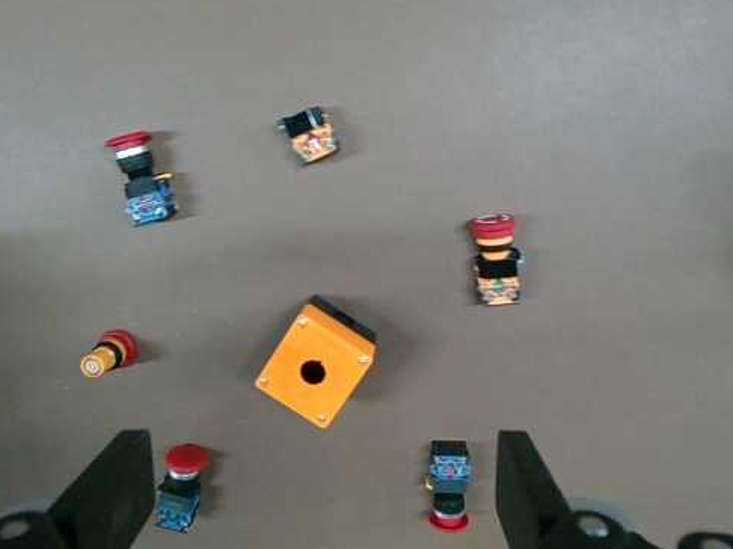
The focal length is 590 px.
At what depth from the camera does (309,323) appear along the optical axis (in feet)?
1.584

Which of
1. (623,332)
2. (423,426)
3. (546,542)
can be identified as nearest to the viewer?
(546,542)

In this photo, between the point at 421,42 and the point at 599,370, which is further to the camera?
the point at 599,370

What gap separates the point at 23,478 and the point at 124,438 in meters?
0.583

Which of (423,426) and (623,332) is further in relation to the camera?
(423,426)

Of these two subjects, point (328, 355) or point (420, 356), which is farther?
point (420, 356)

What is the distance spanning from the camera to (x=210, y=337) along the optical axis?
0.560 meters

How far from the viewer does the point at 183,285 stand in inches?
21.65

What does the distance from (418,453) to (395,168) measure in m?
0.273

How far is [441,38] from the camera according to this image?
479 millimetres

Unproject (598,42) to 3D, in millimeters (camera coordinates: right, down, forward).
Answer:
(191, -191, 469)

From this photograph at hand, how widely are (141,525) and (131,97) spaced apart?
455 millimetres

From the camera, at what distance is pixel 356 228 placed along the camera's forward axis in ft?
1.716

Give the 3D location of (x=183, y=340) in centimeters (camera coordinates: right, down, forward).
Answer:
(-17.5, 6.2, 56.3)

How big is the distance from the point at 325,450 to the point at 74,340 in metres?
0.267

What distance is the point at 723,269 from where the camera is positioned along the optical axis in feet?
1.650

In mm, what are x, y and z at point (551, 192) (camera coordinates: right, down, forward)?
(160, -71, 501)

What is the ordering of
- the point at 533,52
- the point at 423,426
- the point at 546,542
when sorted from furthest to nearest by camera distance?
1. the point at 423,426
2. the point at 533,52
3. the point at 546,542

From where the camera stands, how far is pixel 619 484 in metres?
0.559

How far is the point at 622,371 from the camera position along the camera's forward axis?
0.533 metres

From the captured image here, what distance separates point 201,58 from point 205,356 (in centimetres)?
27.4

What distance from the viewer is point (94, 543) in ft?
0.398

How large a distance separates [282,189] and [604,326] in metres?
0.313
